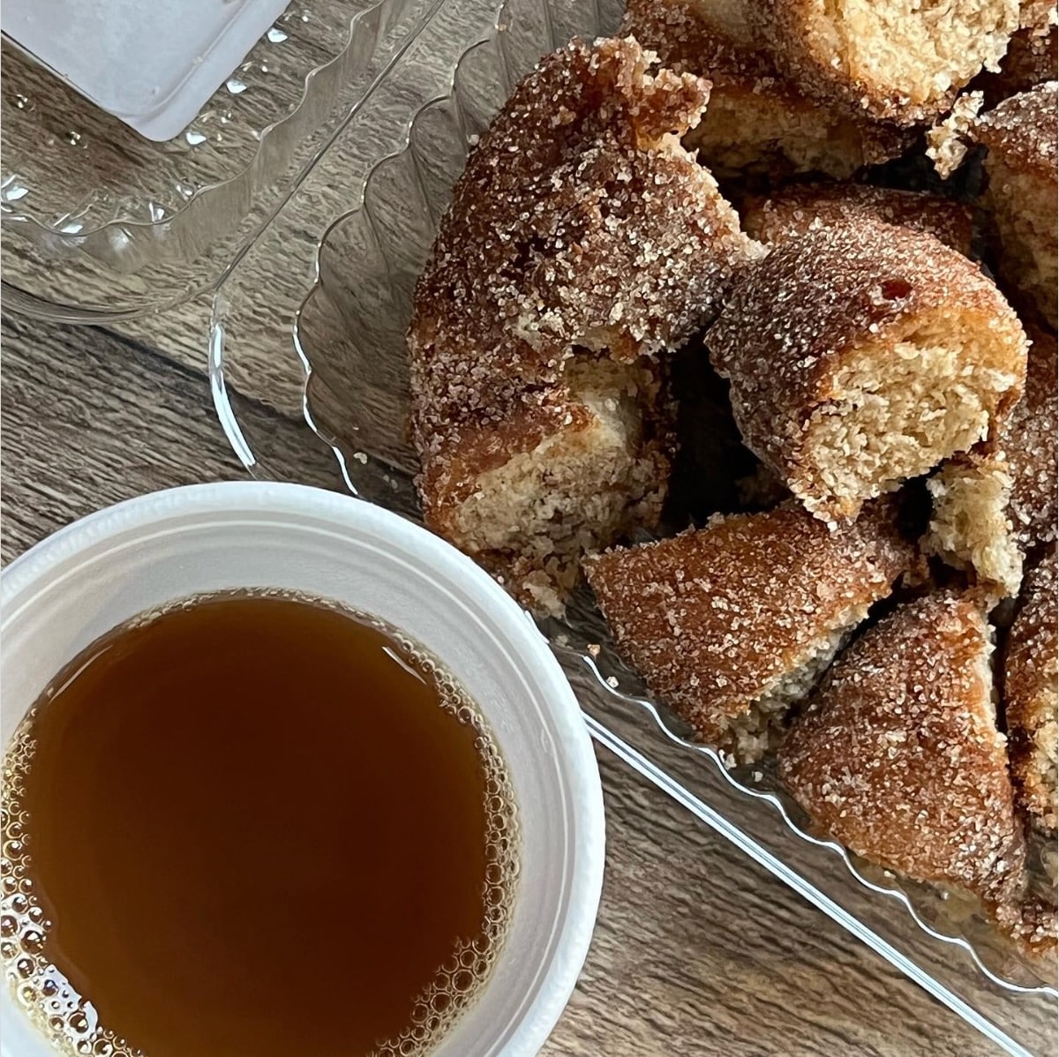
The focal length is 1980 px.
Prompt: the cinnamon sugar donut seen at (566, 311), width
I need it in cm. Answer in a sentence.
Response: I'd put it at 3.8 centimeters.

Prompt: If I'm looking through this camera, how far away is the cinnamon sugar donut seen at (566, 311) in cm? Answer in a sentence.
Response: I'd say 27.0 centimeters.

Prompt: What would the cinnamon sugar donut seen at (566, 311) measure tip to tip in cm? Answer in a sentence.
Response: It's about 7.6 centimeters long.

